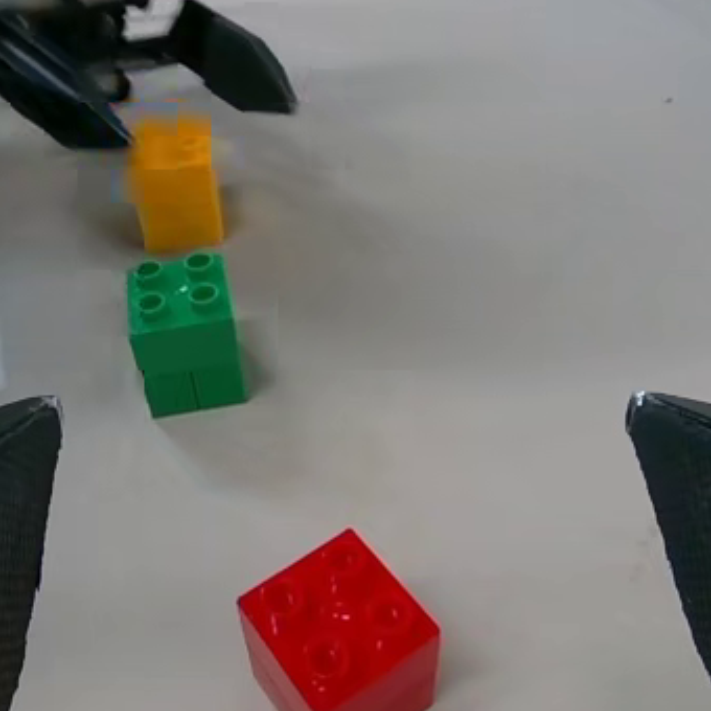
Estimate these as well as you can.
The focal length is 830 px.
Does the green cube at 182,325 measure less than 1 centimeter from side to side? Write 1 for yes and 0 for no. 0
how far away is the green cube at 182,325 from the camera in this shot Maybe 23.5 centimeters.
